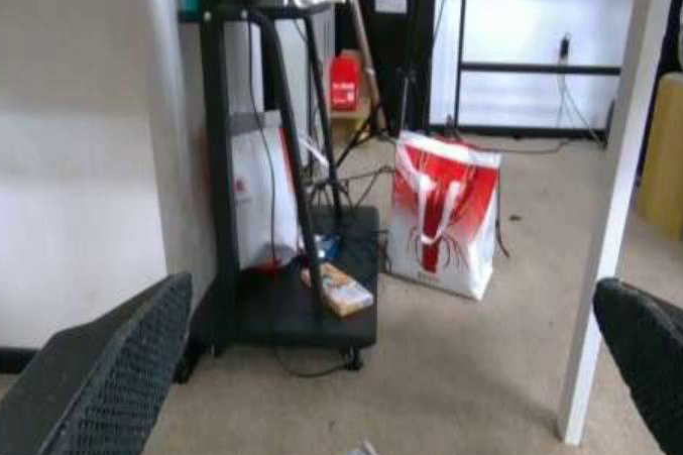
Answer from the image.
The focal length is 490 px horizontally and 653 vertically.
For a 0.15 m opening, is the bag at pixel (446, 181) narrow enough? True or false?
False.

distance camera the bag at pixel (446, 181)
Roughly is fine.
1.3 m.

